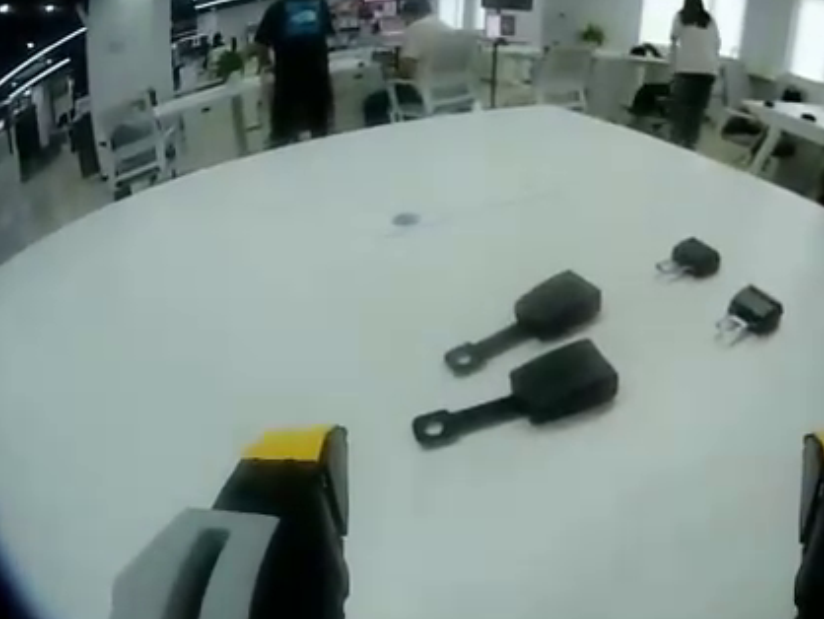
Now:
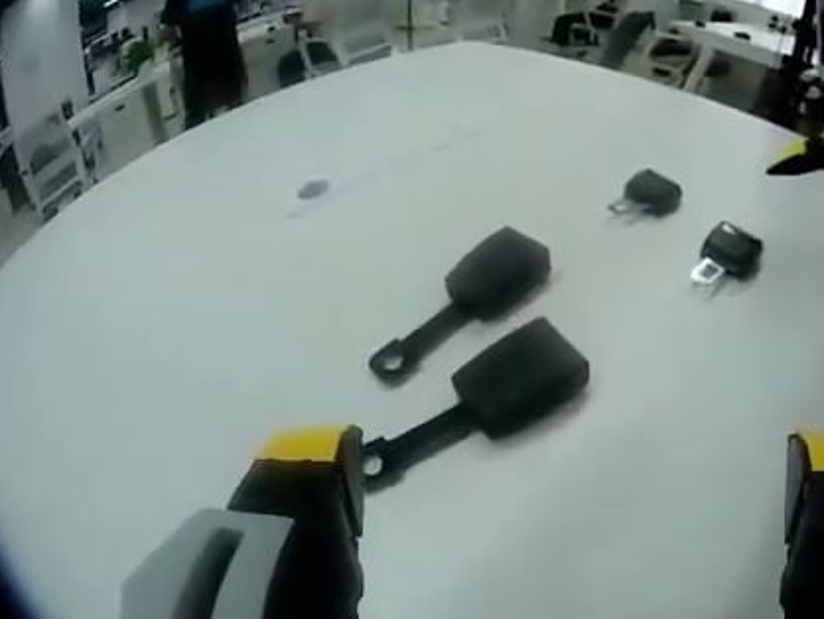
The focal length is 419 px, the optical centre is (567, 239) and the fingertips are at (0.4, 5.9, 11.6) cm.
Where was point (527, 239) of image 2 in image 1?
[584, 281]
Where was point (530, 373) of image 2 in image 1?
[571, 379]
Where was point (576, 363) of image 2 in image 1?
[609, 374]
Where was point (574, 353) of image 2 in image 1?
[608, 367]
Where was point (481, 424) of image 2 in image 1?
[527, 413]
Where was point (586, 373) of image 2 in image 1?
[616, 383]
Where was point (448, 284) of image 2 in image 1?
[516, 309]
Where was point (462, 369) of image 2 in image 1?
[517, 369]
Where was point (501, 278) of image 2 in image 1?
[560, 309]
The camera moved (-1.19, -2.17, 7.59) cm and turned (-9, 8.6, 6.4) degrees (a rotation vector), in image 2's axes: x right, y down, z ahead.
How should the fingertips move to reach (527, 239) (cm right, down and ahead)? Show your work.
In image 1: (584, 281)
Lens distortion: small
Corrected for the turn = (584, 281) rotated by (9, -8.6, -6.4) degrees = (522, 216)
Parallax in y = 216 − 239 = -23 px
Pixels from centre = 216 − 239 = -23 px
Depth = (focal length × move down − pixels from centre × move ahead) ÷ parallax = (419 × (-2.17) − (-23) × 7.59) ÷ (-23) = (-909.23 − (-174.57)) ÷ (-23) = -734.66 ÷ (-23) = 31.9 cm
Right of the camera = (x − centre x) × depth ÷ focal length = (527 − 567) × 31.9 ÷ 419 = -3.0 cm
Down from the camera = (y − centre y) × depth ÷ focal length = (239 − 239) × 31.9 ÷ 419 = 0.0 cm
From the fingertips = (right, down, depth) − fingertips = (-3.0, 0.0, 31.9) − (0.4, 5.9, 11.6) = (-3.4, -5.9, 20.3) cm
Between the fingers? no
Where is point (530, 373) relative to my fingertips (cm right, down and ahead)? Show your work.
In image 1: (571, 379)
Lens distortion: small
Corrected for the turn = (571, 379) rotated by (9, -8.6, -6.4) degrees = (520, 312)
Parallax in y = 312 − 373 = -61 px
Pixels from centre = 312 − 239 = 73 px
Depth = (focal length × move down − pixels from centre × move ahead) ÷ parallax = (419 × (-2.17) − 73 × 7.59) ÷ (-61) = (-909.23 − 554.07) ÷ (-61) = -1463.3 ÷ (-61) = 24.0 cm
Right of the camera ≈ -2.2 cm
Down from the camera ≈ 8.0 cm
From the fingertips = (right, down, depth) − fingertips = (-2.2, 8.0, 24.0) − (0.4, 5.9, 11.6) = (-2.6, 2.1, 12.4) cm
Between the fingers? no
